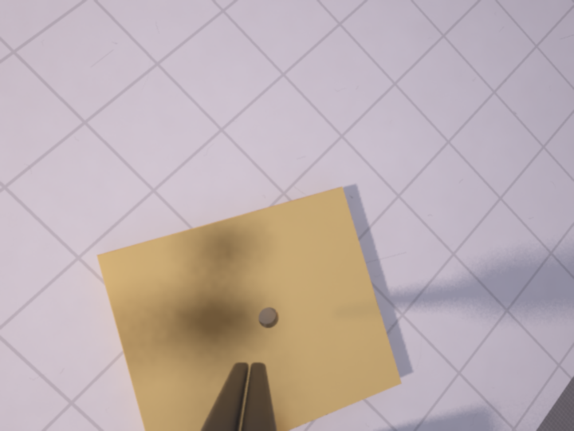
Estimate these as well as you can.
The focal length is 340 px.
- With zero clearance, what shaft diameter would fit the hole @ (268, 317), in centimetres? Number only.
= 1.0
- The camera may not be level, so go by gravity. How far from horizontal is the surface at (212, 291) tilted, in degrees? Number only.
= 0
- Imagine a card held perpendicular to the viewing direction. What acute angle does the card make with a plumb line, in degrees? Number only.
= 79
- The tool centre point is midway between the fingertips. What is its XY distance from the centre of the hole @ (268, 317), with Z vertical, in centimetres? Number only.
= 1.5
